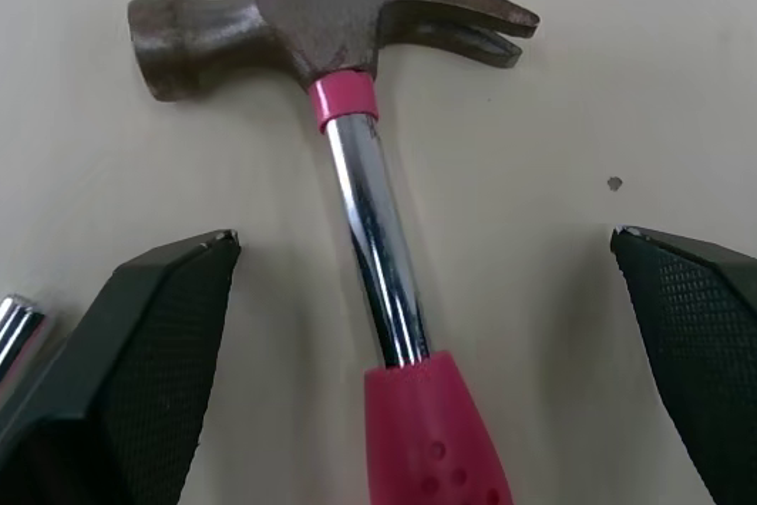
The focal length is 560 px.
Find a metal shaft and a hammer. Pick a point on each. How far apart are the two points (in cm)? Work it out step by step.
Metal shaft: pixel (380, 249), depth ≈ 10.1 cm
Hammer: pixel (318, 16), depth ≈ 10.6 cm
Difference in the image plane ≈ 4.5 cm
Depth difference = 10.6 − 10.1 = 0.5 cm
Straight-line distance = √(difference in the image plane² + depth difference²) = √(4.5² + 0.5²) = 4.5 cm
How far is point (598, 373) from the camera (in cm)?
10.1
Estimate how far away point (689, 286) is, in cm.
7.7
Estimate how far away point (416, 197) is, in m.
0.11
